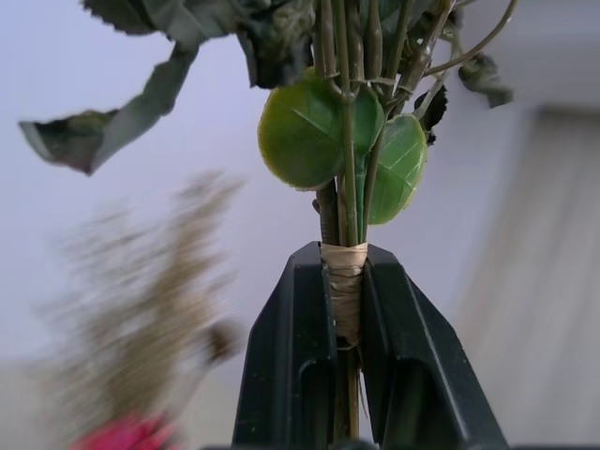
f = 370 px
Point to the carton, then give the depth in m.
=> This image doesn't seem to have a carton in it.
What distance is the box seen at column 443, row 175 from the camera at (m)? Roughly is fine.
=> I can't spot any box.
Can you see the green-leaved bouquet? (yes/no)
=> yes
